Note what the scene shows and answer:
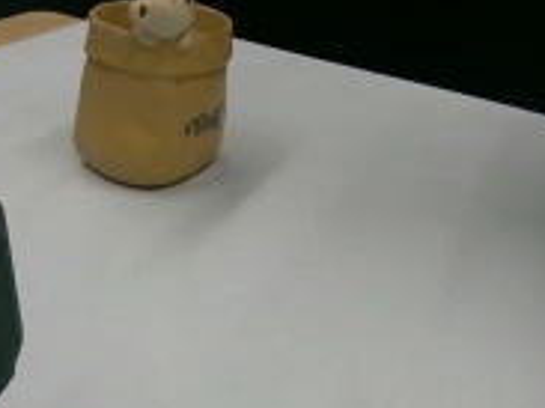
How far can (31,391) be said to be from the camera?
213mm

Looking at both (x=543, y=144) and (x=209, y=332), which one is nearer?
(x=209, y=332)

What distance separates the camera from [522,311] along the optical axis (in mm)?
291

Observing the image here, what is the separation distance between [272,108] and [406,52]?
29.4 centimetres

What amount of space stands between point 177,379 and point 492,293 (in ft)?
0.513

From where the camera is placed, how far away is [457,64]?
67.1 cm

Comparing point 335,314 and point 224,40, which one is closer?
point 335,314

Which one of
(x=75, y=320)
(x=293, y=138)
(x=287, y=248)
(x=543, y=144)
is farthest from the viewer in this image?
(x=543, y=144)

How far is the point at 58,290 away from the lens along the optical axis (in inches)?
10.31

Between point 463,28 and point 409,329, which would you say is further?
point 463,28

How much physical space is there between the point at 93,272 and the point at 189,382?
0.076m

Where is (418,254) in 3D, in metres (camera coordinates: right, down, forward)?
(0.072, 0.025, 0.321)

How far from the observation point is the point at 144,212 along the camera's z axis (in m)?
0.323

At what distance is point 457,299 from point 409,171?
0.419 ft

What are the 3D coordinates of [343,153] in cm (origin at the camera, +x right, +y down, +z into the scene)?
(4.5, -3.1, 41.5)

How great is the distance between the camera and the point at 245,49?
0.578m

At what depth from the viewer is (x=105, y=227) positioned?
0.306 meters

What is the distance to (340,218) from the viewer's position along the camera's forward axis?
0.342 m

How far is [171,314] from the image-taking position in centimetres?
25.8

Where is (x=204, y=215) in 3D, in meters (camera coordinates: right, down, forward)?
(-0.035, 0.006, 0.326)

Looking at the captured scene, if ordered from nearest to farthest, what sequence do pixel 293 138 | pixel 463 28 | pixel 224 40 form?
pixel 224 40, pixel 293 138, pixel 463 28

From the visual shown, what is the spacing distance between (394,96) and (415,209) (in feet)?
0.593

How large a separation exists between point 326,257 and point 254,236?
3.6 cm
